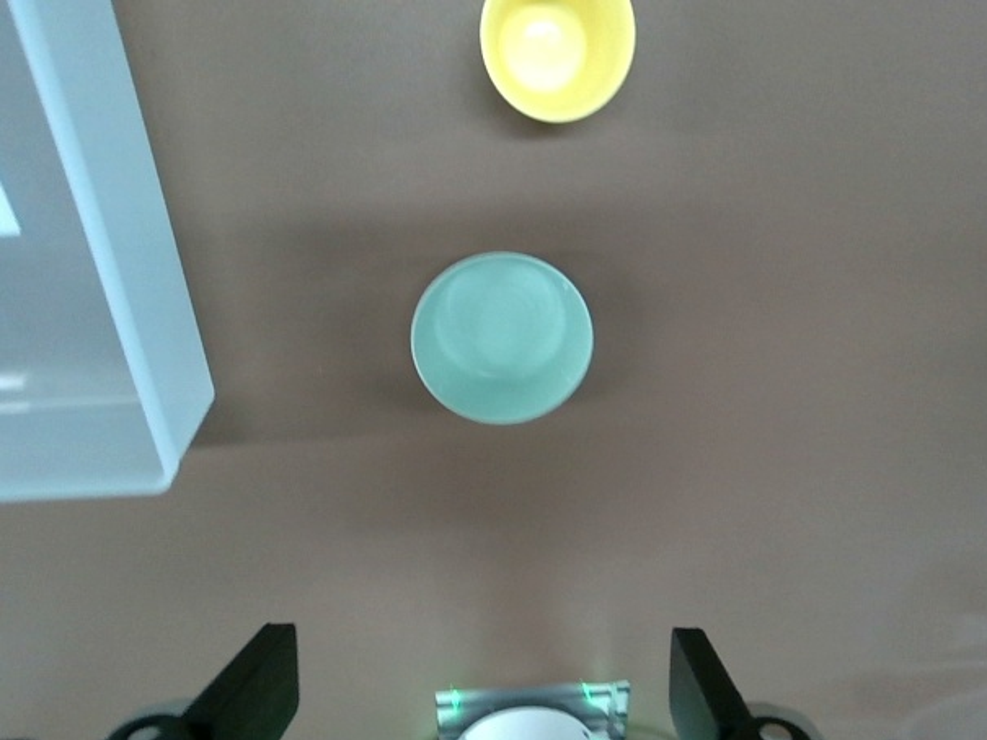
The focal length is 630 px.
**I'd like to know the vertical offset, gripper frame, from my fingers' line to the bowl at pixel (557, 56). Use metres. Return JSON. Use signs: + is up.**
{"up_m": 0.250}

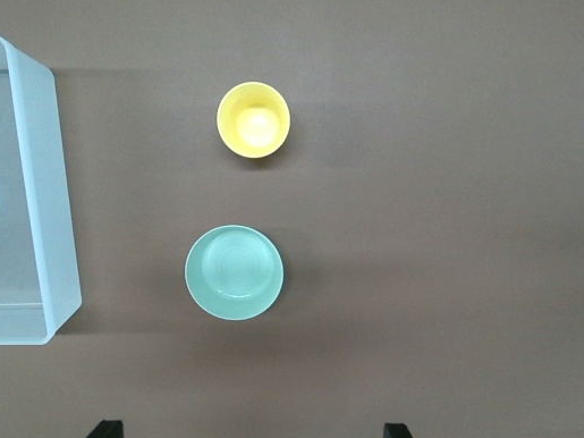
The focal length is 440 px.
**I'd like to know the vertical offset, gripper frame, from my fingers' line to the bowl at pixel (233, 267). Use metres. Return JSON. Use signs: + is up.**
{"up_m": 0.020}

